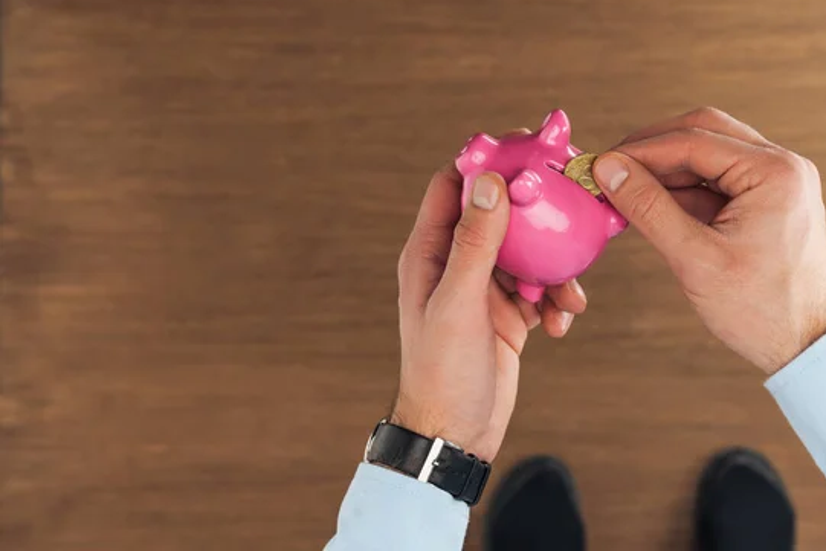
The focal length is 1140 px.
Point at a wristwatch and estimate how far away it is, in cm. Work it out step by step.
Pixel: (428, 461)
Endpoints: (370, 437), (486, 484)
Size in pixels = sqrt((486 - 370)^2 + (484 - 437)^2) = 125 px
True size: about 6.8 cm
Depth = focal length * true size / size in pixels = 1140 * 6.8 / 125 = 62.0 cm
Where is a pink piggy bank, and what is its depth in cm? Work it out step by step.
Pixel: (542, 205)
Endpoints: (512, 136), (573, 277)
Size in pixels = sqrt((573 - 512)^2 + (277 - 136)^2) = 154 px
True size: about 8.0 cm
Depth = focal length * true size / size in pixels = 1140 * 8.0 / 154 = 59.2 cm
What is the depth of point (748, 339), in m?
0.62
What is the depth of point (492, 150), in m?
0.60
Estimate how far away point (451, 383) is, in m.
0.62
